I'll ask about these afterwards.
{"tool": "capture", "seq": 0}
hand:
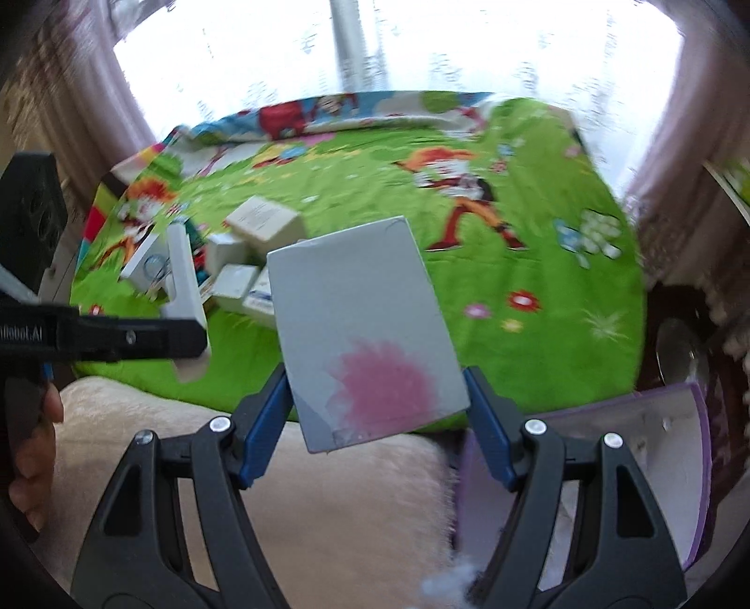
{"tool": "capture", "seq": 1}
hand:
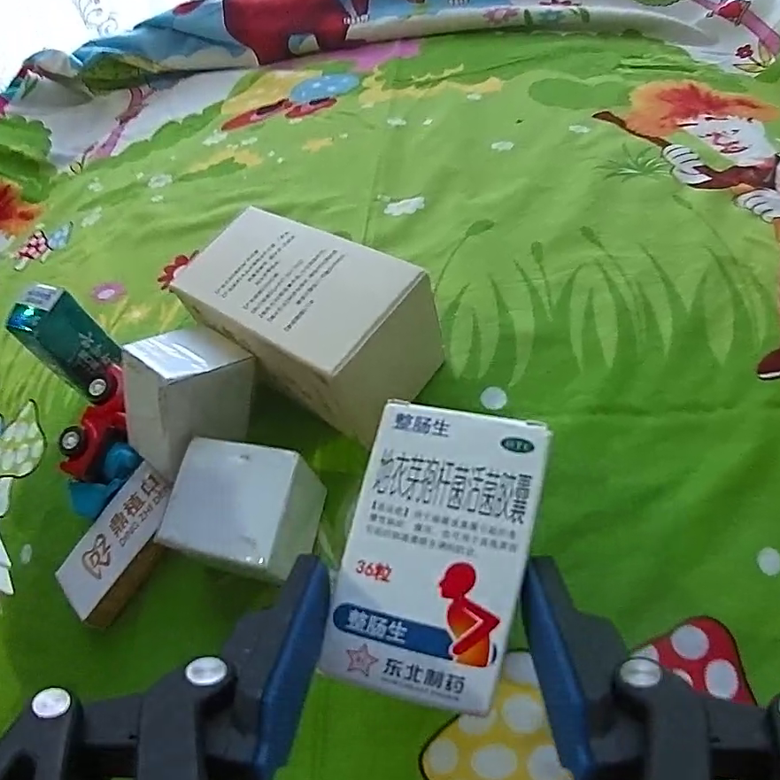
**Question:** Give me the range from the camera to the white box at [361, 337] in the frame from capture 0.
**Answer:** It's roughly 10.9 cm from the lens.

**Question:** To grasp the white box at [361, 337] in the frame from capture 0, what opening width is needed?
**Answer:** I'd put it at 6.5 cm.

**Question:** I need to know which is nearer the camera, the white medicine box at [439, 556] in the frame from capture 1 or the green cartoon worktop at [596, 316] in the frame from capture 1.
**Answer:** The white medicine box is closest.

